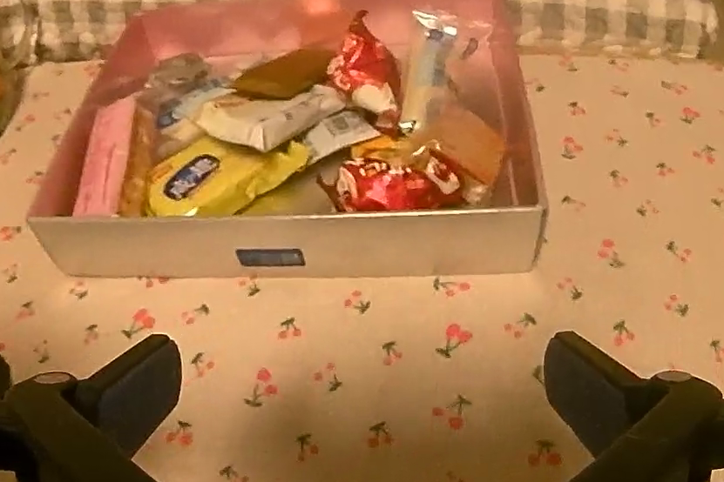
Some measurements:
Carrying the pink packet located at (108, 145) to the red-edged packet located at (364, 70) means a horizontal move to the right in the frame.
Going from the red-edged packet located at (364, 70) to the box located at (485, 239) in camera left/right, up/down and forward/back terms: 54 millimeters to the right, 86 millimeters down and 63 millimeters back.
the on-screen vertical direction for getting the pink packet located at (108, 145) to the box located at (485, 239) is down
